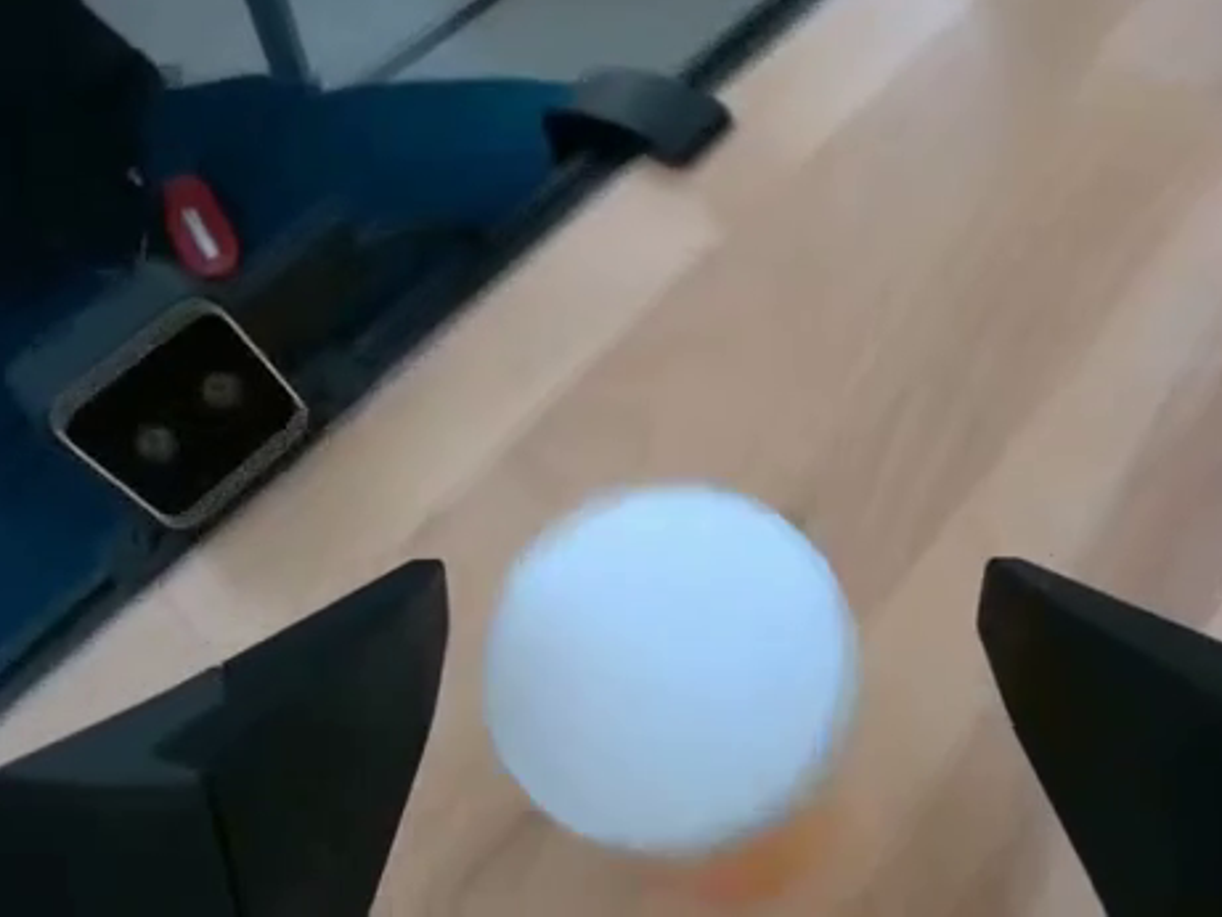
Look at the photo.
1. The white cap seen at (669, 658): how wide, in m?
Around 0.044 m across.
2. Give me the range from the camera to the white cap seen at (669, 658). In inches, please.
Close to 4.0 in.
